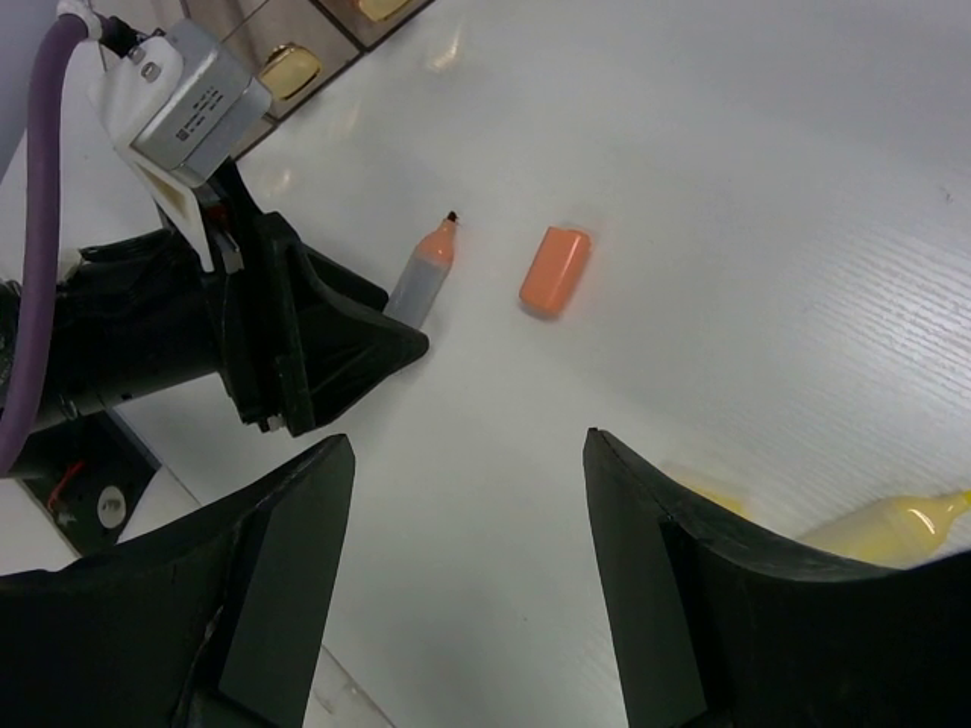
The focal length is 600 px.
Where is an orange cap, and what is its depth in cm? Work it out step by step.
Pixel: (562, 258)
Edges: (538, 312), (574, 231)
Size in pixels = √((574 − 538)² + (312 − 231)²) = 89 px
Actual size ≈ 4.2 cm
Depth = focal length × actual size ÷ size in pixels = 600 × 4.2 ÷ 89 = 28.3 cm
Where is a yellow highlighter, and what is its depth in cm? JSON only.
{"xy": [898, 531], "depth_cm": 22.0}
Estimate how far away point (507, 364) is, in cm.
31.0
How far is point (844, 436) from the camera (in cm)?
24.1
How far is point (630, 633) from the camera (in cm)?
10.3
